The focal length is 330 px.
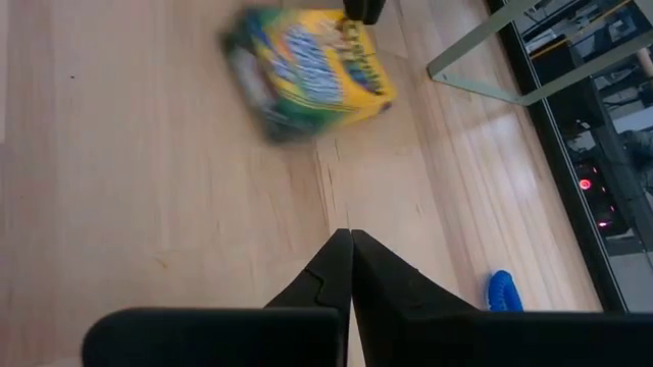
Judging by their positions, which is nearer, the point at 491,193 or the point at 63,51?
the point at 63,51

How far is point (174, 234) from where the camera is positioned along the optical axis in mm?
145

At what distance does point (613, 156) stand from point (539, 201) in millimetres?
2375

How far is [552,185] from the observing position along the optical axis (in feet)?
1.404

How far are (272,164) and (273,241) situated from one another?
0.043 meters

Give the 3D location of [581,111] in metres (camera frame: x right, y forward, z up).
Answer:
(1.514, 1.925, 0.440)

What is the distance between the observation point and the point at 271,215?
6.90 inches

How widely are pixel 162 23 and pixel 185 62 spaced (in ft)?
0.077

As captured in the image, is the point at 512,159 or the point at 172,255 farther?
the point at 512,159

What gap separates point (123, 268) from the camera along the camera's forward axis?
0.130m

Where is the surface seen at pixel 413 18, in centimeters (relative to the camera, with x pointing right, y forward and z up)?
(9.3, 34.2, 17.5)

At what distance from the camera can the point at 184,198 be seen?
152 mm

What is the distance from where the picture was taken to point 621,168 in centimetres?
211.7

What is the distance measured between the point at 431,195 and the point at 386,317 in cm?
21.1

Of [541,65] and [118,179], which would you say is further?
[541,65]

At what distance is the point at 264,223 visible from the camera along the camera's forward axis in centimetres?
17.1

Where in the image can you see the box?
(306,66)

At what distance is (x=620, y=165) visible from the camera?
2112 mm
